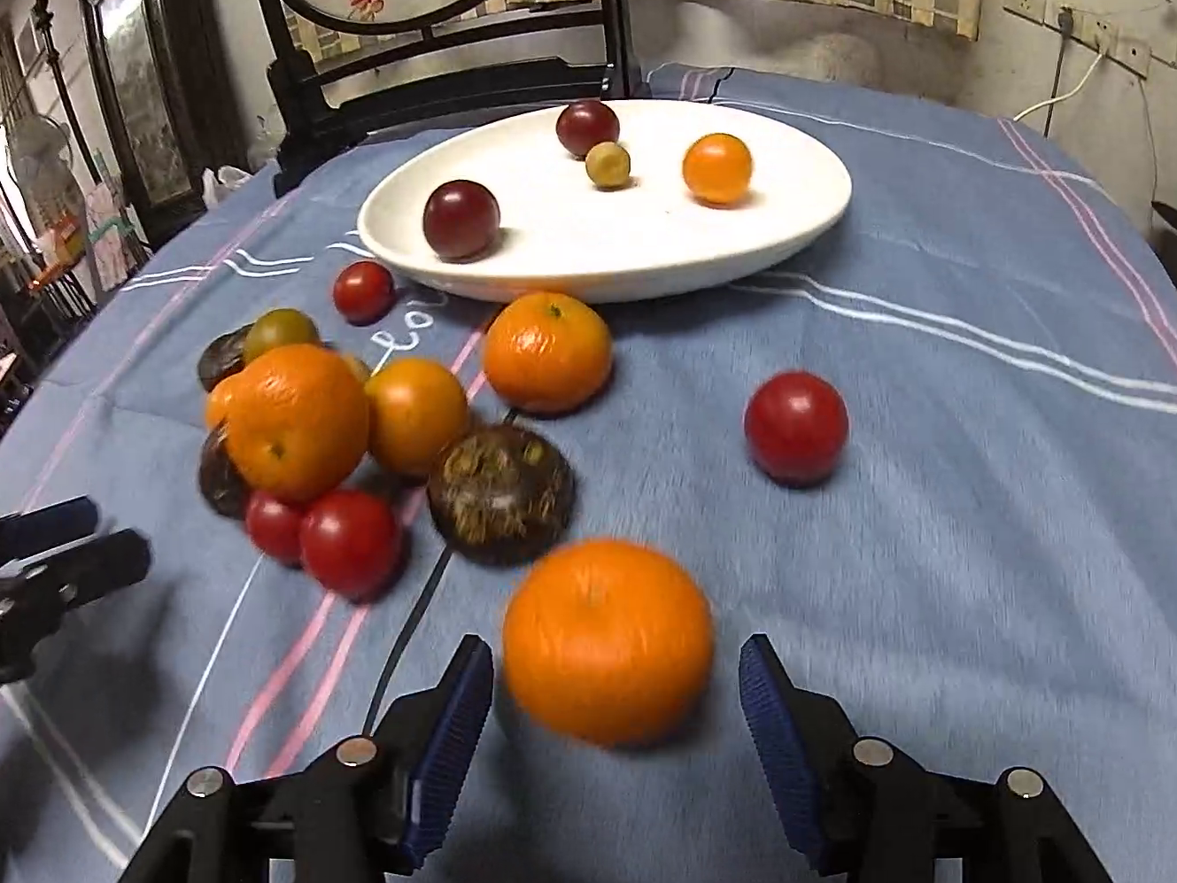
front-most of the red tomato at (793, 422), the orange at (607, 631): The orange.
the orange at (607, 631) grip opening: 0.043 m.
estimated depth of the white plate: 0.237 m.
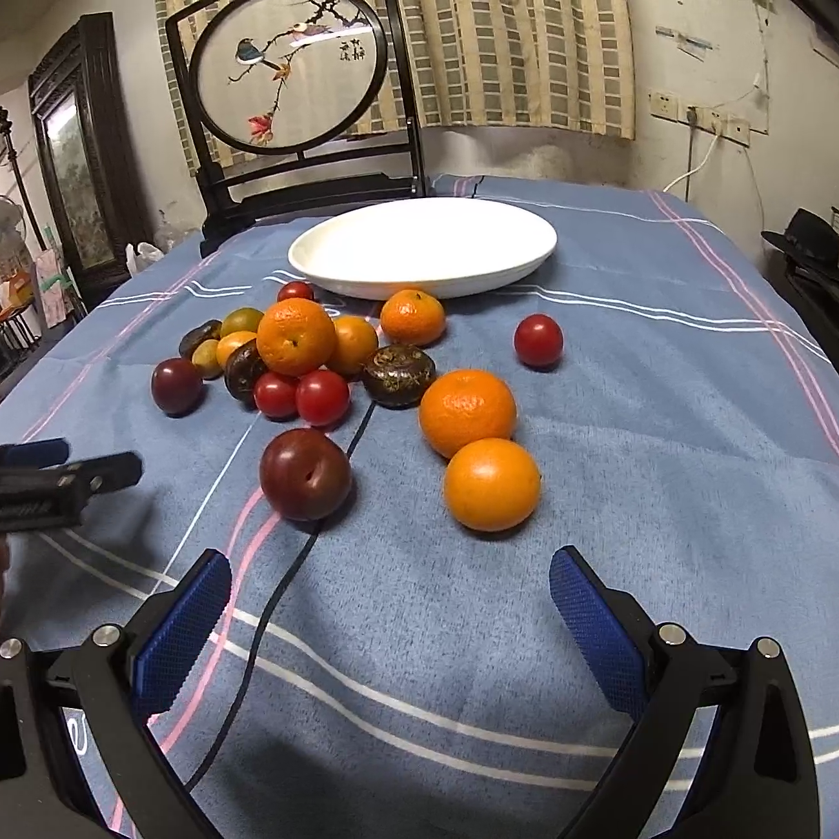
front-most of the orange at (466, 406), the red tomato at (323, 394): The orange.
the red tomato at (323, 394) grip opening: 0.029 m.
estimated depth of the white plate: 0.377 m.
